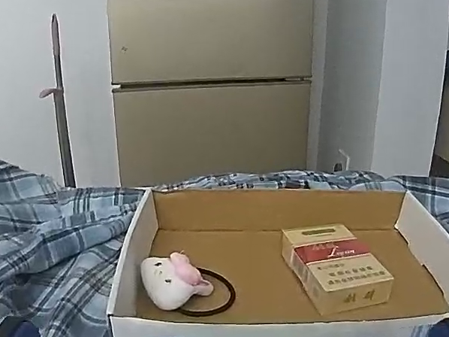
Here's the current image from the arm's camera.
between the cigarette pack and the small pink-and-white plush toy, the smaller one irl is the small pink-and-white plush toy.
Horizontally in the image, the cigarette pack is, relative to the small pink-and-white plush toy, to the right.
